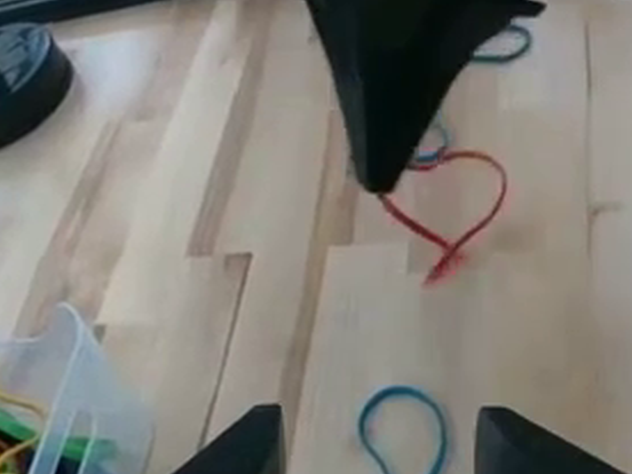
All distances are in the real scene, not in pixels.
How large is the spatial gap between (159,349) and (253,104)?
0.190 metres

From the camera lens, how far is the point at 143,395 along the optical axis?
37.1cm

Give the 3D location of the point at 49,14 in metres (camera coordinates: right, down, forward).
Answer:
(-0.231, -0.191, 0.660)

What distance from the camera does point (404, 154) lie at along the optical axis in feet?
0.846

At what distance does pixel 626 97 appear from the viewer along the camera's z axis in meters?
0.407

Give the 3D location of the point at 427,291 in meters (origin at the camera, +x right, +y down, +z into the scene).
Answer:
(0.054, 0.027, 0.362)

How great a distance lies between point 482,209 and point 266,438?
0.311m

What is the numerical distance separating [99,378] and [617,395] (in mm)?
219

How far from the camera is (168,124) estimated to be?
0.517m

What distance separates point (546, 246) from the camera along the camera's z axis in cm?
35.9

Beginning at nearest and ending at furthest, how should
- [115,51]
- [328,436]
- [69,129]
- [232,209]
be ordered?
[328,436], [232,209], [69,129], [115,51]

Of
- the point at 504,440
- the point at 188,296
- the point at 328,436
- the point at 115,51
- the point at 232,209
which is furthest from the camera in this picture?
the point at 115,51

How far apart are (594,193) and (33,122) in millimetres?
403

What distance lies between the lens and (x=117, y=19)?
2.078 feet

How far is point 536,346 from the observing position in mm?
325

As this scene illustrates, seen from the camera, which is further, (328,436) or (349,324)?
(349,324)

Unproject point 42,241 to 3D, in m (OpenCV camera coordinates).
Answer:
(-0.175, 0.004, 0.476)

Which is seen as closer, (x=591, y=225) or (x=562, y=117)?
(x=591, y=225)

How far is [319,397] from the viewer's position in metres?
0.340

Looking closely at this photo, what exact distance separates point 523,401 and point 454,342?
4.3cm

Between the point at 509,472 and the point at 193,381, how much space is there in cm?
29.4

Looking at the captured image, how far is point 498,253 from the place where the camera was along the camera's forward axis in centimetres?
36.5

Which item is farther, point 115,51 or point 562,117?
point 115,51
